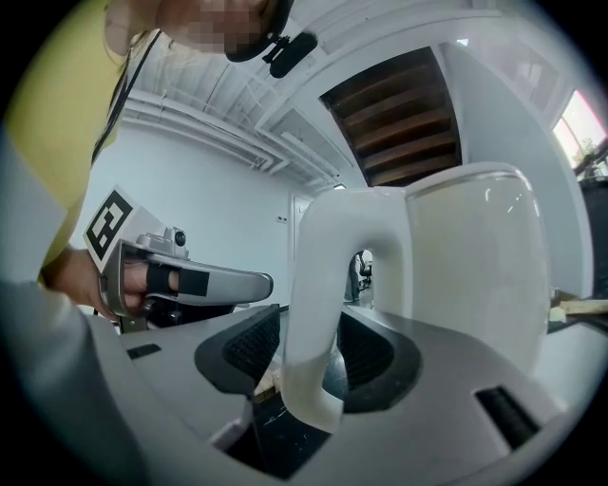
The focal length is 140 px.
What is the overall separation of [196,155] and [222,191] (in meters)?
0.614

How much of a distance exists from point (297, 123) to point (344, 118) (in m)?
0.633

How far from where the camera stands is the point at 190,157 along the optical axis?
54.49 inches

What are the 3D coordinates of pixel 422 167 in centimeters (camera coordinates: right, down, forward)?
(142.9, -89.5, 136.8)

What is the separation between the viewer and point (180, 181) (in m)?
1.314

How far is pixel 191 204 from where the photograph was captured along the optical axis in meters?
1.411

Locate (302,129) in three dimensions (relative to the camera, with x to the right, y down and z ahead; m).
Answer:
(-0.044, -1.564, 1.736)

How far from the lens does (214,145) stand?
148.6 centimetres

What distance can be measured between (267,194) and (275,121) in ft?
3.540

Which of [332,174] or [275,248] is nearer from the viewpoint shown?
[275,248]

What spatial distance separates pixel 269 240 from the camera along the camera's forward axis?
2.190m

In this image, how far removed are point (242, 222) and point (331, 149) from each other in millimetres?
1822

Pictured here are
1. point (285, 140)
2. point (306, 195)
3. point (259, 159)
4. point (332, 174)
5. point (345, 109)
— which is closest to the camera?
point (345, 109)

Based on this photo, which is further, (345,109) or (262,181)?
(262,181)

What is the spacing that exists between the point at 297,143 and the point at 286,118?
0.371 metres

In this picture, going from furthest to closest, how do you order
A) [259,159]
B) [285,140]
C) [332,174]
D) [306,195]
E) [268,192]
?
[306,195]
[332,174]
[268,192]
[259,159]
[285,140]

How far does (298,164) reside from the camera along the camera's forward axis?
229.3 centimetres

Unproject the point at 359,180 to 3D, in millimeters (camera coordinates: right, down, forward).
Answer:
(1217, -1349, 3009)

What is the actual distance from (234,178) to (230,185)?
4.89 inches

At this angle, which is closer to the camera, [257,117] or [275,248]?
[257,117]

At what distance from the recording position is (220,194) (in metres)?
1.684

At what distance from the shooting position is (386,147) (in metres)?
1.453

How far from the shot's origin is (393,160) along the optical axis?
4.845ft
